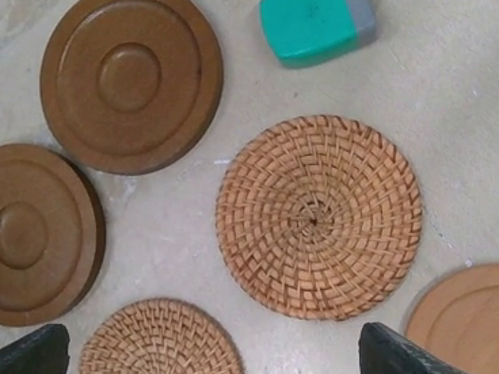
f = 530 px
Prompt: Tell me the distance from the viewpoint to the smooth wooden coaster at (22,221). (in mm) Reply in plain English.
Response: Along the camera's viewing axis, the smooth wooden coaster at (22,221) is 316 millimetres out.

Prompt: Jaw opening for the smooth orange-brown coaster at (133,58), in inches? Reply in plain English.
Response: The width across the smooth orange-brown coaster at (133,58) works out to 4.2 inches.

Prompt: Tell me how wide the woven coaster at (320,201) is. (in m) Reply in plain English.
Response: The span of the woven coaster at (320,201) from edge to edge is 0.107 metres.

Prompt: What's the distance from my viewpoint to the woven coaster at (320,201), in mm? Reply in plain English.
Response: Along the camera's viewing axis, the woven coaster at (320,201) is 277 millimetres out.

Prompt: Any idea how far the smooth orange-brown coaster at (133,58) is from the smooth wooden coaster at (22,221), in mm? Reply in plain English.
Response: From the smooth orange-brown coaster at (133,58) to the smooth wooden coaster at (22,221) it is 117 millimetres.

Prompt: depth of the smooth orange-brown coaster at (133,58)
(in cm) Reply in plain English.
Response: In camera coordinates, the smooth orange-brown coaster at (133,58) has a depth of 29.9 centimetres.

